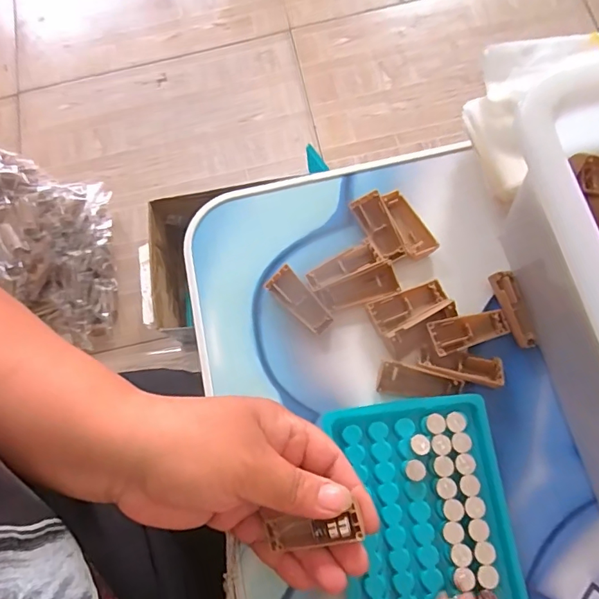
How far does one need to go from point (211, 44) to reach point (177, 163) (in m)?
0.293

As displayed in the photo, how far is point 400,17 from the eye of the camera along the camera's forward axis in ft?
3.358

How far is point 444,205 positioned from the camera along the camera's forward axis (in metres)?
0.337

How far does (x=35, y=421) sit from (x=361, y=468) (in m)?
0.174

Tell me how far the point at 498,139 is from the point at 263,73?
81.0 cm

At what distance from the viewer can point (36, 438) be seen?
21.8 cm

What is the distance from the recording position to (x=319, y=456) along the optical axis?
0.832 ft

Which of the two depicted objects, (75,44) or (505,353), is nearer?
(505,353)

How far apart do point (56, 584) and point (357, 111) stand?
0.953m

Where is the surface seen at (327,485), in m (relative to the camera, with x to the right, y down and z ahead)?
(0.014, 0.094, 0.239)

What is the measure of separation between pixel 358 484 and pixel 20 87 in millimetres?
1140

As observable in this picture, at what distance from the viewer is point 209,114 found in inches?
38.15

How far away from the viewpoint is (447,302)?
30.1 centimetres

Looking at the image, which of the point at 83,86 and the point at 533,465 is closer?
the point at 533,465

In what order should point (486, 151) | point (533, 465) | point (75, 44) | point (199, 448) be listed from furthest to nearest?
point (75, 44) > point (486, 151) > point (533, 465) > point (199, 448)

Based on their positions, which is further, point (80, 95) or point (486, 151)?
point (80, 95)

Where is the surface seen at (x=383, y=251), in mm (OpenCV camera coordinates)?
(56, -32, 319)

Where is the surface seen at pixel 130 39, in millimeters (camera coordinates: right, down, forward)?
(-372, -572, 1047)

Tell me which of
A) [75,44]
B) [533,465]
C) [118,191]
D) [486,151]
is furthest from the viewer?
[75,44]

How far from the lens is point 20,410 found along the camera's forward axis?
218 mm

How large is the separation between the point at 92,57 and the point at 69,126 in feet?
0.579

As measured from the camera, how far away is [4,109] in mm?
1004

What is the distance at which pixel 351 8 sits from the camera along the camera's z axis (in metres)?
1.030
